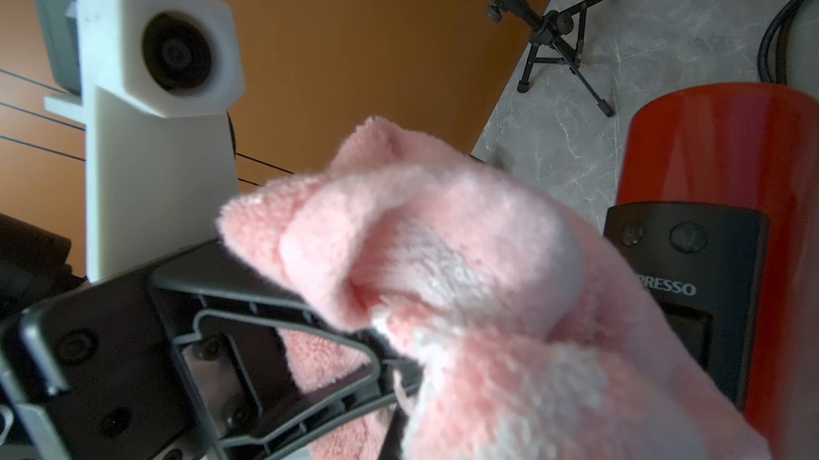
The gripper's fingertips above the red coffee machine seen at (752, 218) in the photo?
no
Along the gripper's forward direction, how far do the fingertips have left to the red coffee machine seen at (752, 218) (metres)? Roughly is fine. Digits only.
0.06
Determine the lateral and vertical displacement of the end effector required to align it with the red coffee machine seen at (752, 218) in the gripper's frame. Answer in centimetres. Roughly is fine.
13 right; 3 up
